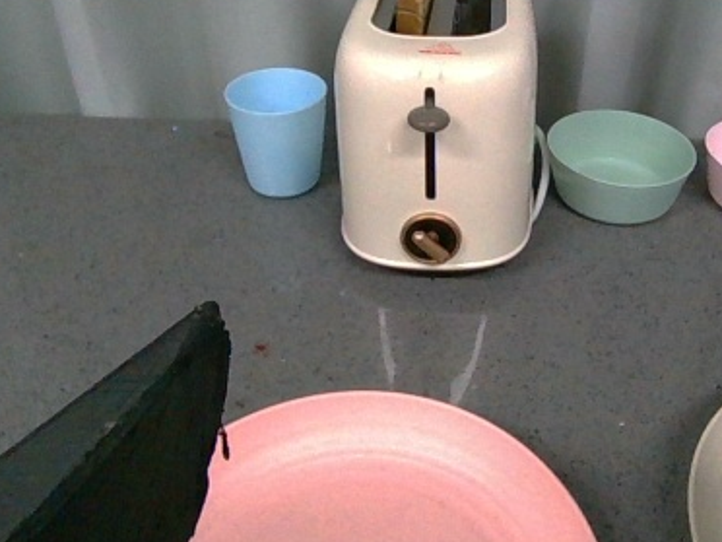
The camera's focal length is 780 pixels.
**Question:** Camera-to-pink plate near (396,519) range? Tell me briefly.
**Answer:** Maybe 389 mm.

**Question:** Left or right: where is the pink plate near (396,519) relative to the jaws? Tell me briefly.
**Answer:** The pink plate near (396,519)? left.

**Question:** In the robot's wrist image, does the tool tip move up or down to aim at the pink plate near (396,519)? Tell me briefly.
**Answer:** Down, in its own frame.

